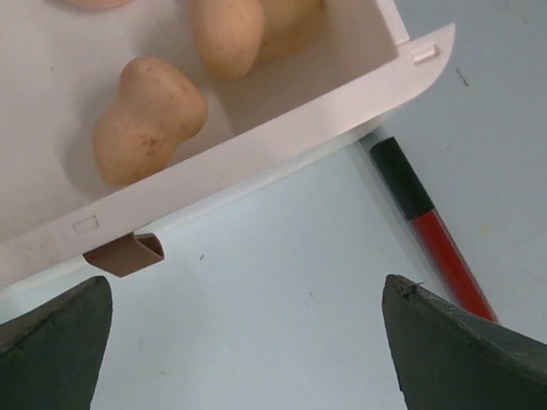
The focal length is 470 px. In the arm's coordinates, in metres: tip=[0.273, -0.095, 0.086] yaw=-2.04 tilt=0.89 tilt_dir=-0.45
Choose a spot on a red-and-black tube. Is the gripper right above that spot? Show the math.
Red-and-black tube: pixel (428, 229)
Spot straight below the gripper: (252, 268)
Offset right in the image ~ 0.082 m
Offset up in the image ~ 0.017 m
Image right, in the arm's axes = (cos(yaw), sin(yaw)) = (cos(-2.04), sin(-2.04)) = (-0.452, -0.892)
Image up, in the arm's axes = (-sin(yaw), cos(yaw)) = (0.892, -0.452)
Move = offset right * image right + offset up * image up = 0.082 * (-0.452, -0.892) + 0.017 * (0.892, -0.452) = (-0.022, -0.081) m
Target = tip + move = (0.273, -0.095) + (-0.022, -0.081) = (0.251, -0.176) m
Length of the move = sqrt((-0.022)**2 + (-0.081)**2) = 0.084 m
Lined up (within 0.02 m)? 0.084 >= 0.02, so no
